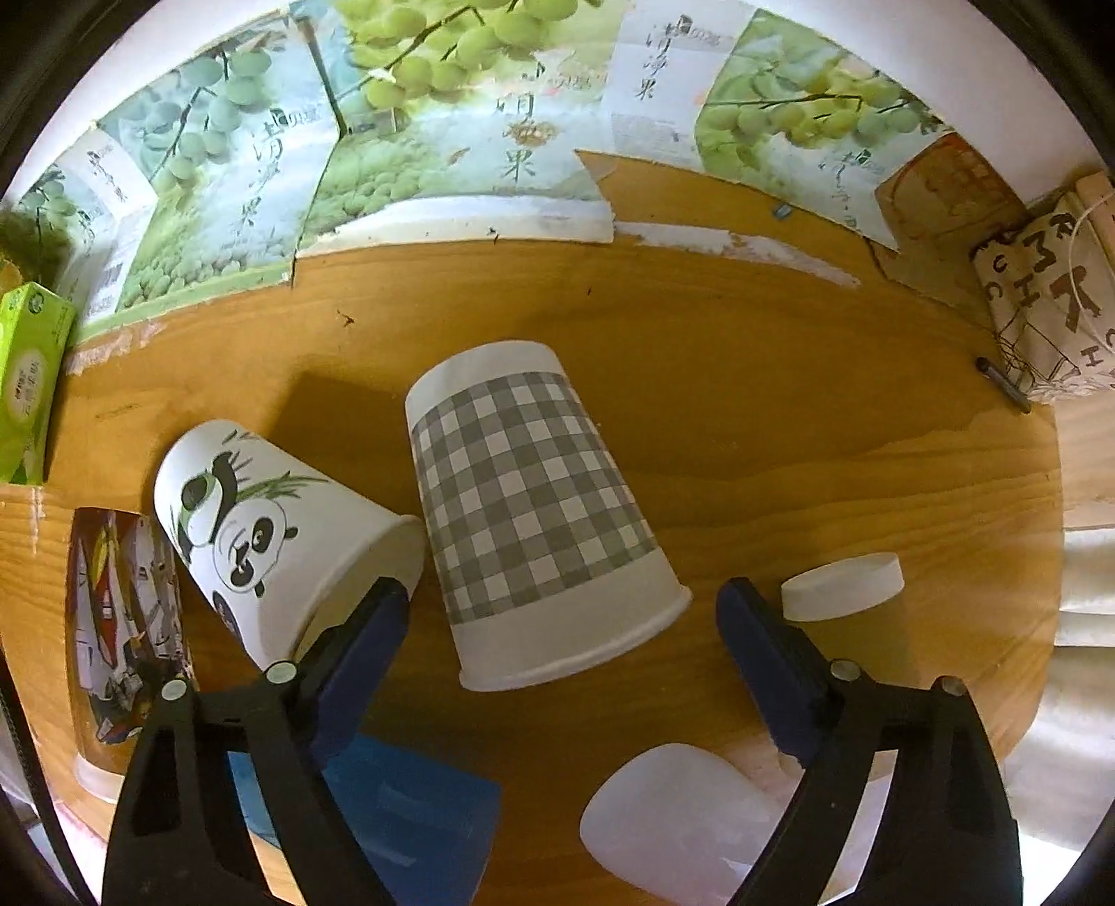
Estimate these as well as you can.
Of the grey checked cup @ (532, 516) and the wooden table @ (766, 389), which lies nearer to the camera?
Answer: The grey checked cup sits closer.
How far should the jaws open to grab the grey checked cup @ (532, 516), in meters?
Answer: My estimate is 0.05 meters.
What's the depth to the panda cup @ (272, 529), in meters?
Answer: The camera is 0.09 meters from the panda cup @ (272, 529).
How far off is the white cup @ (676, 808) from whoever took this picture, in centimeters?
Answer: That's 10 centimeters.
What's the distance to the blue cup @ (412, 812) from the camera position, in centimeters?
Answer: Close to 9 centimeters.
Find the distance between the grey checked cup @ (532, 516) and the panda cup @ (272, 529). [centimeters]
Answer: Roughly 7 centimeters in a straight line.
